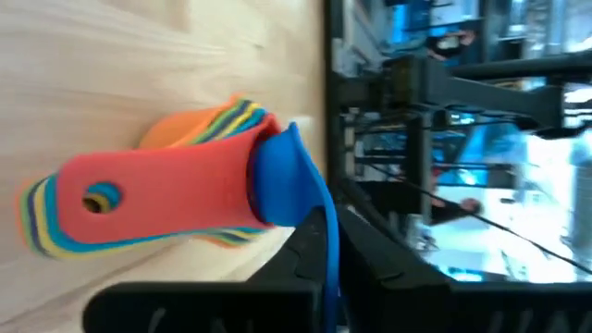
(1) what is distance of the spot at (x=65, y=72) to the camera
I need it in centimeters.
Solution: approx. 13.5 cm
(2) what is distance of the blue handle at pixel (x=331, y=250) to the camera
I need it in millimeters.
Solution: approx. 74 mm
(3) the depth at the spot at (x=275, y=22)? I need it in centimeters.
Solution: approx. 31.8 cm
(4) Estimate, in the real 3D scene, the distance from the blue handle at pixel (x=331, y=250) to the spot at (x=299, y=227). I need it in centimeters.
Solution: approx. 1.4 cm
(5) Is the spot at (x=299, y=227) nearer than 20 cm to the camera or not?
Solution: yep
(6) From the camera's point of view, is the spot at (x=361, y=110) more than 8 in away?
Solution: yep
